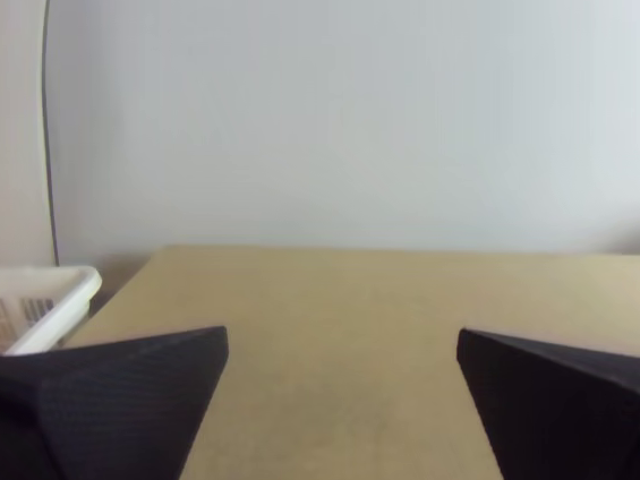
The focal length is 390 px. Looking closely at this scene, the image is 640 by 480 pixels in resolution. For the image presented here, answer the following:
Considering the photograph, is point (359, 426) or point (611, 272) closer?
point (359, 426)

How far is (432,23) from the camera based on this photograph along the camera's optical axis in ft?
1.794

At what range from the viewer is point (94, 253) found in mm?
730

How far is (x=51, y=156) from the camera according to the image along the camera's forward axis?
0.659 metres

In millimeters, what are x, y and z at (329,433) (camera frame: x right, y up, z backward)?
(5, -124, -230)

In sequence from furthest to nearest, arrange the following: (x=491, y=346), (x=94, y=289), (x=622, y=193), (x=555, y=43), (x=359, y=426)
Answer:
(x=622, y=193) > (x=555, y=43) > (x=94, y=289) > (x=359, y=426) > (x=491, y=346)

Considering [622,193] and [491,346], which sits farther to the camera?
[622,193]

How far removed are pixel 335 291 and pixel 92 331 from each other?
0.838 feet

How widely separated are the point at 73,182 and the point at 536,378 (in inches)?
32.80

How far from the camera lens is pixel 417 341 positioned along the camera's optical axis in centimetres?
32.7

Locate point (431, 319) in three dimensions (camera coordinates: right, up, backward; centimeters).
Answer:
(10.6, -7.7, -36.1)

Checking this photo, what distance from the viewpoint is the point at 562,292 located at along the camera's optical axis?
401 mm

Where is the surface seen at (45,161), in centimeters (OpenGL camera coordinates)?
(-58.1, 16.4, -66.6)

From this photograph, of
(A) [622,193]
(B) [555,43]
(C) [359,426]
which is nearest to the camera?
(C) [359,426]

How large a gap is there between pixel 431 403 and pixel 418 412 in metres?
0.014

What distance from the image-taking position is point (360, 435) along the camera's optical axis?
22.8 centimetres

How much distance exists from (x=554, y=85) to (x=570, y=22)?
0.133 m

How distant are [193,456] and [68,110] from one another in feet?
2.312

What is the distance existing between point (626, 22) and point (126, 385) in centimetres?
89.5

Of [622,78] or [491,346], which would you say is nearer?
[491,346]

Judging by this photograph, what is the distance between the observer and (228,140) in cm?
63.6

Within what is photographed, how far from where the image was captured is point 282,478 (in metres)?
0.195

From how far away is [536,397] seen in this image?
6.6 centimetres
